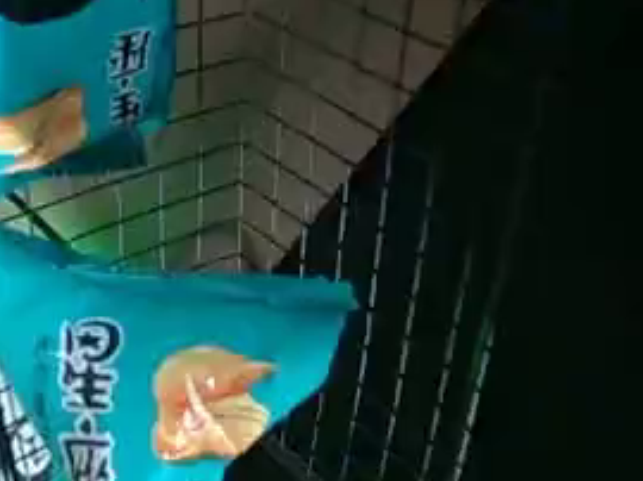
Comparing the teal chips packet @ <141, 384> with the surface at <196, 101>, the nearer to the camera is the teal chips packet @ <141, 384>.
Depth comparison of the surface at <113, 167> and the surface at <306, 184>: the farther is the surface at <306, 184>.
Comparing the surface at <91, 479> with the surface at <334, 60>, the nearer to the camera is the surface at <91, 479>.
